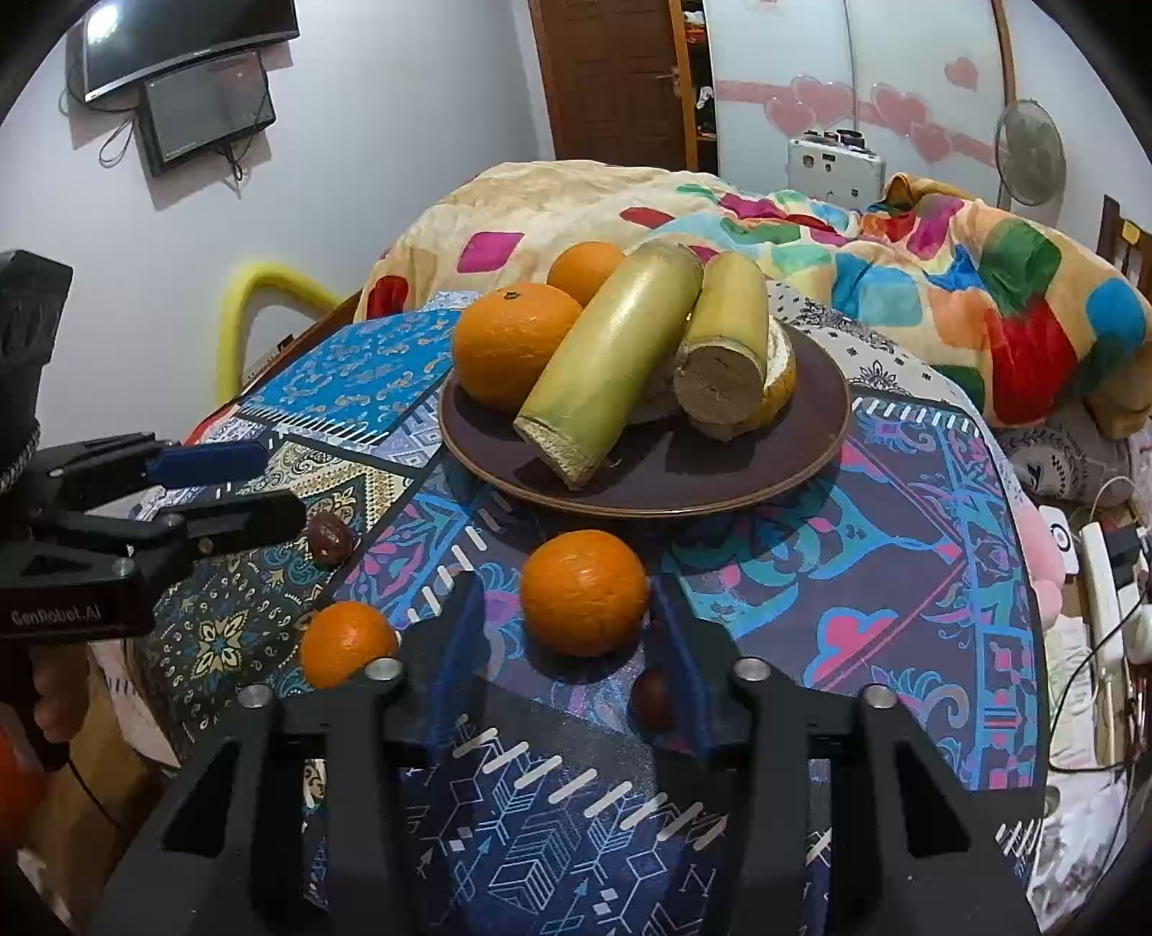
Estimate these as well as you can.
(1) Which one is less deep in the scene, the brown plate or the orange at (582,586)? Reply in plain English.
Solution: The orange is nearer the lens.
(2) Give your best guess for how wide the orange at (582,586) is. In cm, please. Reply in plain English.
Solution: About 3.4 centimetres.
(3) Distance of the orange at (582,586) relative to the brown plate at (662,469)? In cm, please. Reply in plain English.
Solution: Close to 7.4 centimetres.
